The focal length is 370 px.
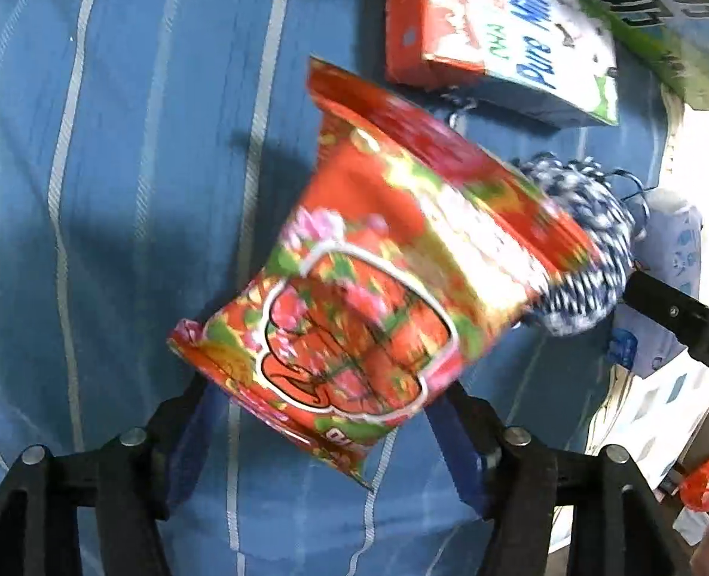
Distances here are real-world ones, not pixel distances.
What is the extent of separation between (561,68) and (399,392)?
0.132 metres

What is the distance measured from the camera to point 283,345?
88 millimetres

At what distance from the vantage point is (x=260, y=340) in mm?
88

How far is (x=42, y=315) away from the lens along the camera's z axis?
0.351 feet

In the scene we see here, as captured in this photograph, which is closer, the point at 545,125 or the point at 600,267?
the point at 600,267

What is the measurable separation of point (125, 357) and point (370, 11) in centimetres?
16.9

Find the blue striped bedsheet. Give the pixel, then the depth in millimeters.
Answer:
(79, 158), 97 millimeters

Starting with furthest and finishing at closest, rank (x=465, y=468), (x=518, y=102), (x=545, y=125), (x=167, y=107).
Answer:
(x=545, y=125), (x=518, y=102), (x=167, y=107), (x=465, y=468)

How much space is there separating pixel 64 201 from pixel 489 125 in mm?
178

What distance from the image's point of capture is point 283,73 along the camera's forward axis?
0.369 feet

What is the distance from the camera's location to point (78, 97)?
0.296ft

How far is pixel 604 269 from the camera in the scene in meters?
0.110

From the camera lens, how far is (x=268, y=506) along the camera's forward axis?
170 millimetres

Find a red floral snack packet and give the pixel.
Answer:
(372, 278)

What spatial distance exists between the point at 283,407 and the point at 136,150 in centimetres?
9.8

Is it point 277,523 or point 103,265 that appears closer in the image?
point 103,265

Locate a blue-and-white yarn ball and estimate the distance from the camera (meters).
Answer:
[607, 220], 0.110 meters

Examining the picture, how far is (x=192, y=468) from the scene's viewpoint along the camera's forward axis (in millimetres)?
77

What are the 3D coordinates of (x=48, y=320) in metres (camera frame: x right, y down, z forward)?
(-0.121, 0.016, 0.109)

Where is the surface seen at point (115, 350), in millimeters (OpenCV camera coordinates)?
(-94, 26, 121)
